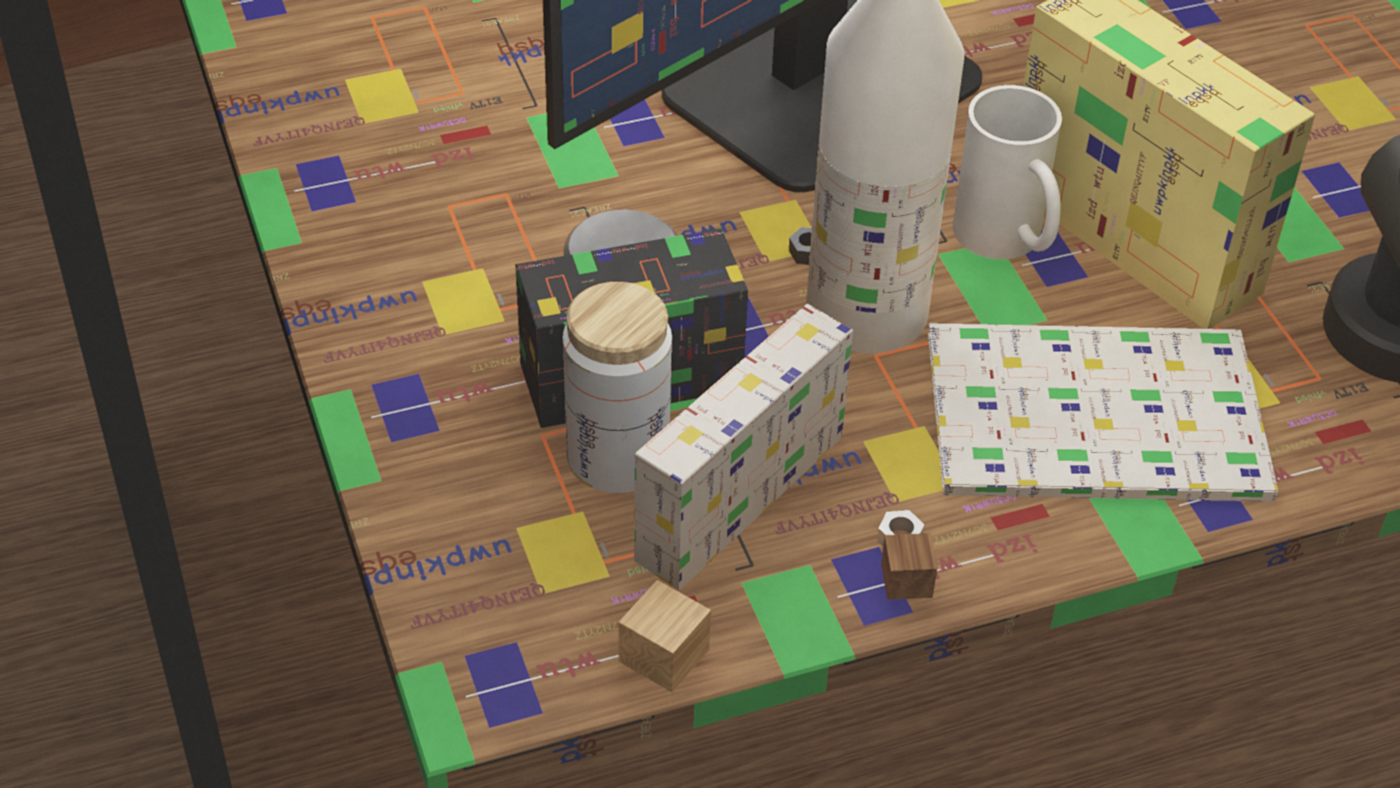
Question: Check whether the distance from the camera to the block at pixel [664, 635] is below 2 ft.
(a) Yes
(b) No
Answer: b

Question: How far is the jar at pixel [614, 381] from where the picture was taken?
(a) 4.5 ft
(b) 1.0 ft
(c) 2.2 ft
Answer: a

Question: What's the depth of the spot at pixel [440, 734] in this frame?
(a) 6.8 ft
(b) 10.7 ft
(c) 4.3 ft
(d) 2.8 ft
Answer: c

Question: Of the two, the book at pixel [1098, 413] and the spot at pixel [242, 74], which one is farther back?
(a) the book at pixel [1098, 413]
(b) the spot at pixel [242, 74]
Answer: b

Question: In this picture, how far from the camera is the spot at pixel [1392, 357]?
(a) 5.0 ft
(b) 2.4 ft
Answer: a

